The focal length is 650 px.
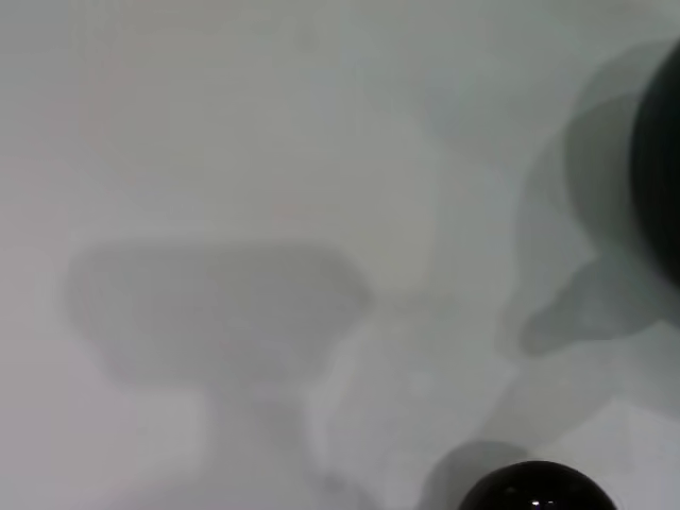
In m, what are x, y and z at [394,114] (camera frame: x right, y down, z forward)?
(0.024, -0.056, 0.254)

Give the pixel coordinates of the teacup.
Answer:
(537,489)

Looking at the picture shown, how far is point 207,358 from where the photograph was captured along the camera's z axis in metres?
0.22

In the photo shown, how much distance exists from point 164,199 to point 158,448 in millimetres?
88

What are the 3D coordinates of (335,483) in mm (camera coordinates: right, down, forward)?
(1, 73, 211)

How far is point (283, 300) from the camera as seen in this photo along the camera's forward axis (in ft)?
0.75

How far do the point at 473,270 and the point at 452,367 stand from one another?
0.04 meters

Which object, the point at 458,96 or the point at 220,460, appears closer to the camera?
the point at 220,460

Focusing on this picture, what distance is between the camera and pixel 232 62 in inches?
10.22

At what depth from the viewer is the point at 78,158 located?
24.4 centimetres

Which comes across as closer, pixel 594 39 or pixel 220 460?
pixel 220 460

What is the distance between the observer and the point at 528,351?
0.23m

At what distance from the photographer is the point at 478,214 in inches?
9.56

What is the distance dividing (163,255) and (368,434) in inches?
3.76

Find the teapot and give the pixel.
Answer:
(659, 171)

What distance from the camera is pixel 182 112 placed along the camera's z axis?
0.824 ft

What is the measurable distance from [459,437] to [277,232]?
0.10 meters

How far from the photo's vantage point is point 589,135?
0.837 ft
